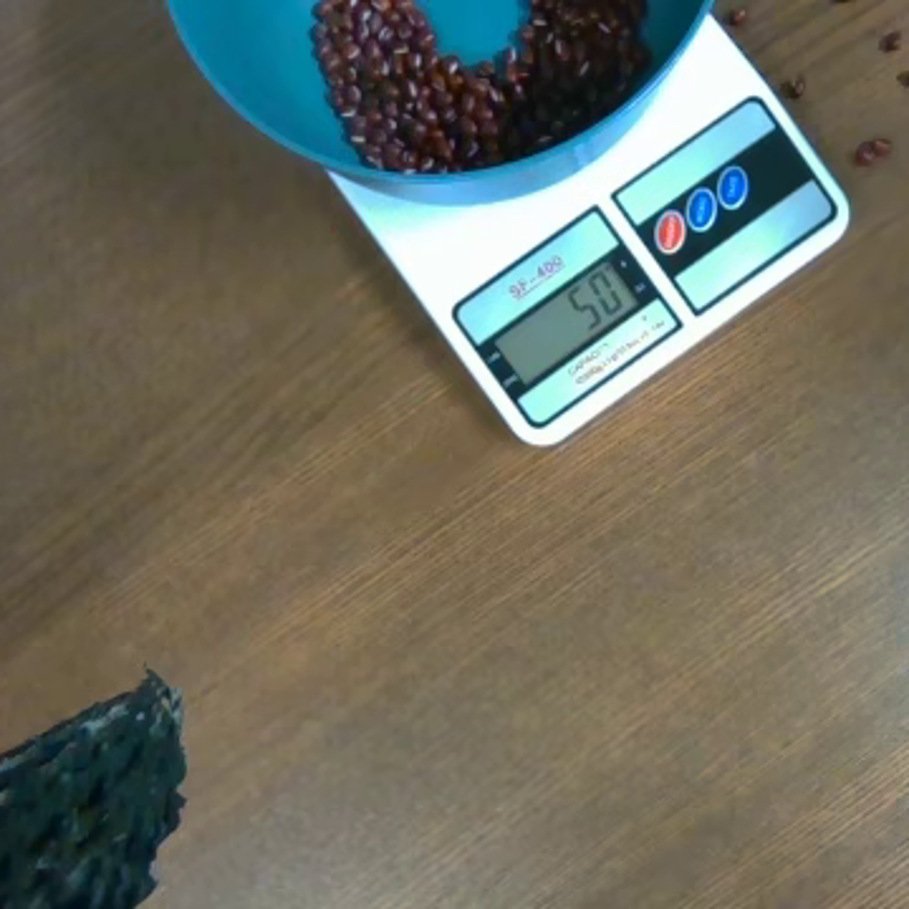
The remaining forward travel before the fingers are even with the scale at (576, 279) is 233 millimetres.
